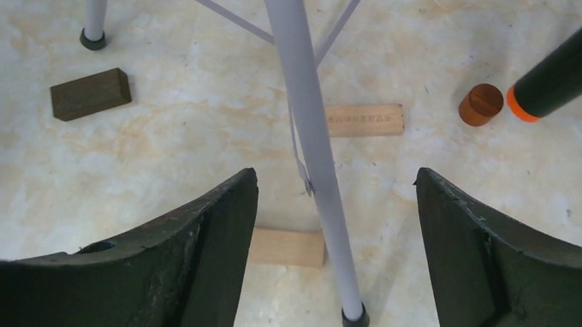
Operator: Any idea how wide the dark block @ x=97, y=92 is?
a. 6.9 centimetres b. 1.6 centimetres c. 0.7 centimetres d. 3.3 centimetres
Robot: d. 3.3 centimetres
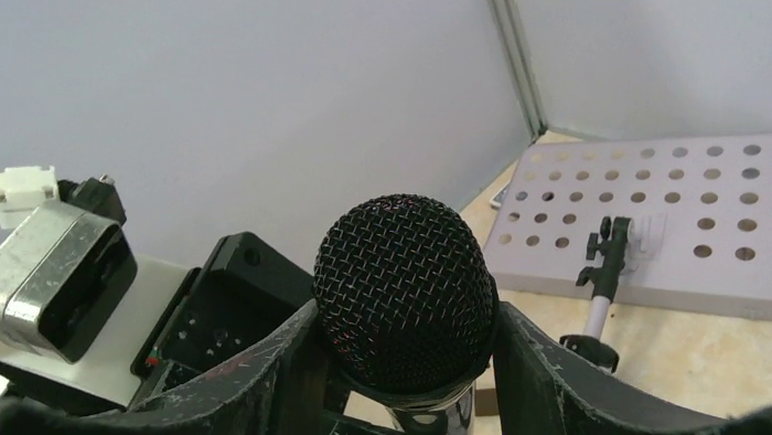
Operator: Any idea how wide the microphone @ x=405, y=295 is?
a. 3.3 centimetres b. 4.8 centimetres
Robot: b. 4.8 centimetres
